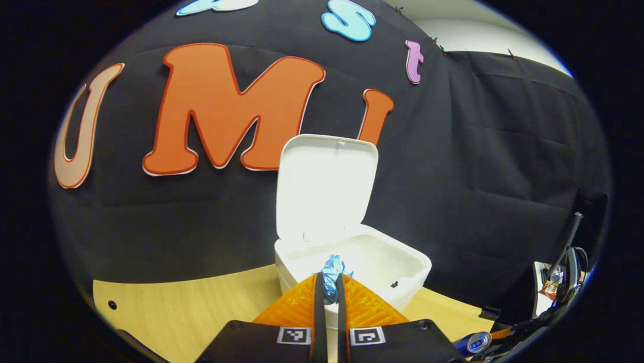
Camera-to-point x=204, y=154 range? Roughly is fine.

Approximately 34cm.

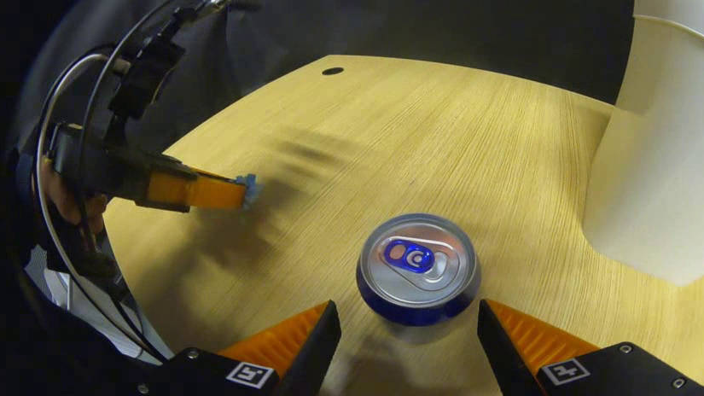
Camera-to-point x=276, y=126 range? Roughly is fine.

Approximately 46cm.

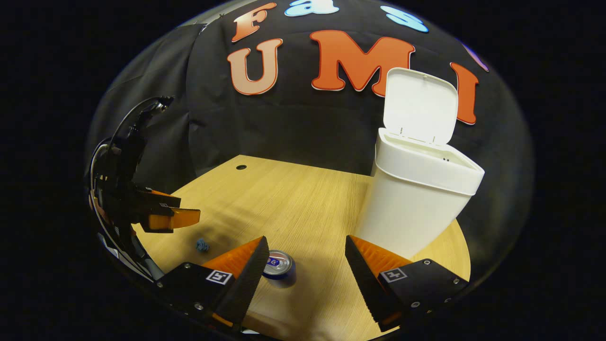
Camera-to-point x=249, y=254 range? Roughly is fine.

Approximately 11cm.

